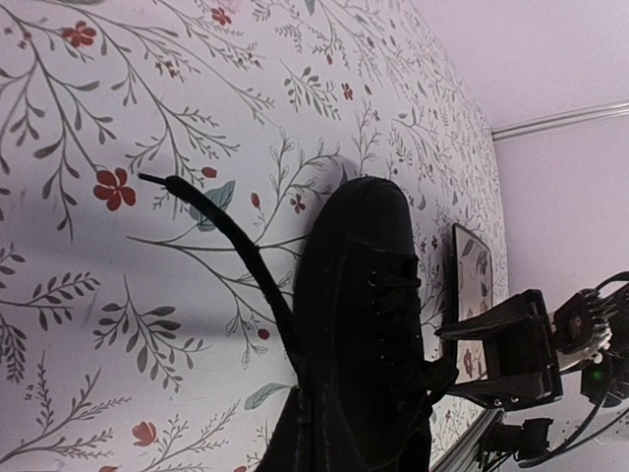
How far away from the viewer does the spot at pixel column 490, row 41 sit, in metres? 0.537 metres
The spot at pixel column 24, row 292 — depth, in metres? 0.088 metres
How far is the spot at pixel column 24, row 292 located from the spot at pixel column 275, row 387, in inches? 5.3 inches
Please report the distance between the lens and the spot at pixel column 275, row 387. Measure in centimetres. 17.0 centimetres
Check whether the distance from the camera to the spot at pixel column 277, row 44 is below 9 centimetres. no
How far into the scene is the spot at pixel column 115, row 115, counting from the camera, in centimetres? 12.2 centimetres
